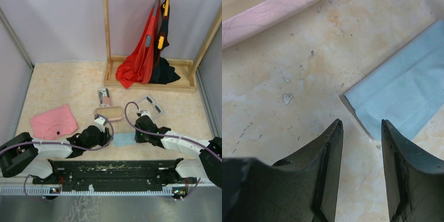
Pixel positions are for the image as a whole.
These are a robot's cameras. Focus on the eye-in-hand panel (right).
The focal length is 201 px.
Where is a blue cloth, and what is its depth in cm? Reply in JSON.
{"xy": [410, 91], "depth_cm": 19.7}
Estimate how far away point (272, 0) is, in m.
0.117
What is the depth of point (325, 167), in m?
0.080
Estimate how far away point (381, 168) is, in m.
0.181
